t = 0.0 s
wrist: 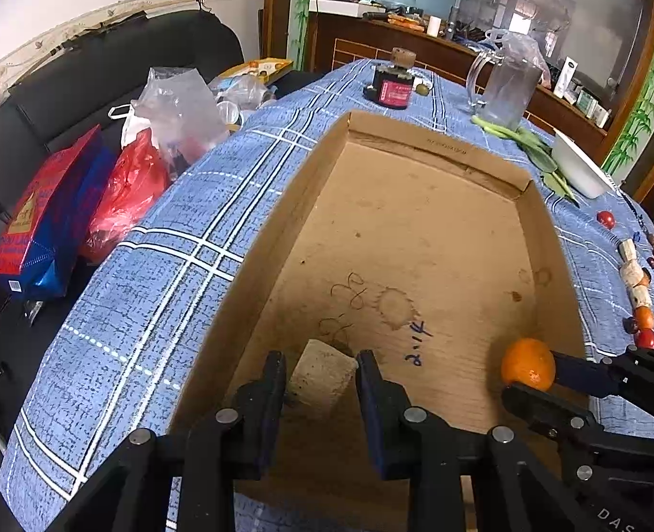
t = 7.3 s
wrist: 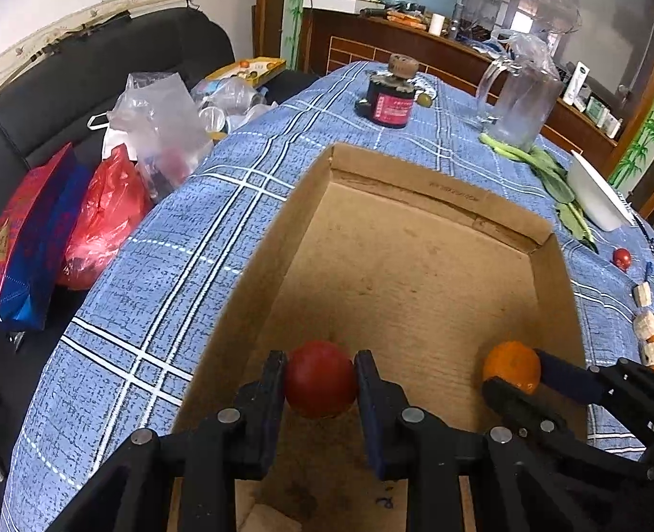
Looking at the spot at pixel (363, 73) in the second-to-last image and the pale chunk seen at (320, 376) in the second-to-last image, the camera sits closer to the pale chunk seen at (320, 376) in the second-to-last image.
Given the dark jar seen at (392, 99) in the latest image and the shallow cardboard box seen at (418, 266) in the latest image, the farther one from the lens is the dark jar.
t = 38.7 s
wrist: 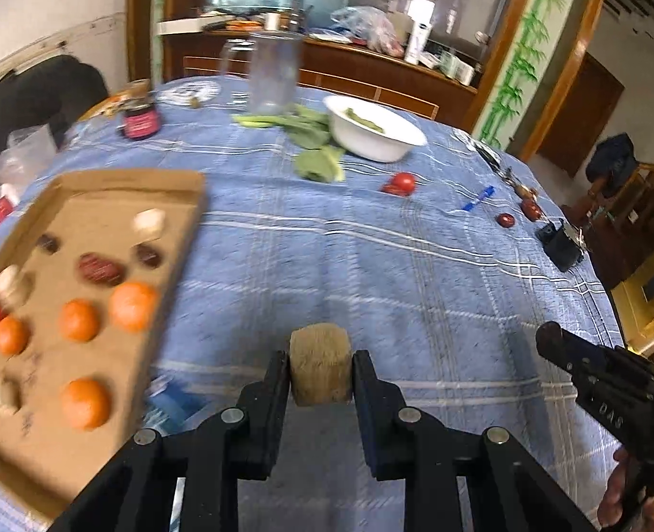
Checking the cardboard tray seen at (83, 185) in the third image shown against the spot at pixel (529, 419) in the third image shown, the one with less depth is the spot at pixel (529, 419) in the third image shown.
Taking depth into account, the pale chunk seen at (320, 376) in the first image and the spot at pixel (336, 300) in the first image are 74 mm apart.
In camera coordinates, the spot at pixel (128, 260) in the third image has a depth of 214 mm.
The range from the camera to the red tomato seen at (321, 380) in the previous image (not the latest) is 100 mm.
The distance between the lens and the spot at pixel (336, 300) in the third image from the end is 170 mm.
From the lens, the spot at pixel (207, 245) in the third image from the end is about 174 mm away.
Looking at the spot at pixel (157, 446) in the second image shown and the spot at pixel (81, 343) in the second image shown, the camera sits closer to the spot at pixel (157, 446) in the second image shown.
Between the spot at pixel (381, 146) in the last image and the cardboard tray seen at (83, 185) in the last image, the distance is 367 mm.
